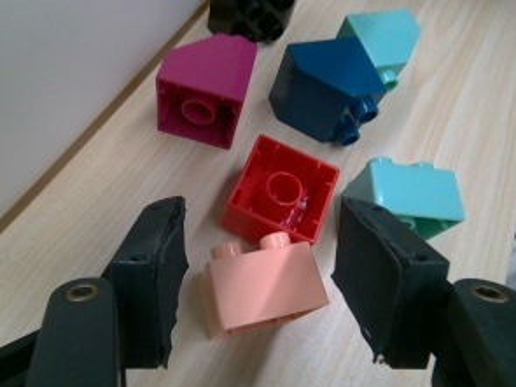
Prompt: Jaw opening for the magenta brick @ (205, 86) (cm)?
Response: It measures about 3.2 cm.

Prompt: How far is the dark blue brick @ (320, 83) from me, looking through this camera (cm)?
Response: Its depth is about 14.3 cm.

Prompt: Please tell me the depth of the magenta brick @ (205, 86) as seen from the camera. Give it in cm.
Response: I'd say 13.1 cm.

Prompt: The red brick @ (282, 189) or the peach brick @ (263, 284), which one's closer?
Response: The peach brick, I think.

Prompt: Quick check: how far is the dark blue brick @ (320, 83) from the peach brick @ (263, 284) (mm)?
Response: The distance is about 82 mm.

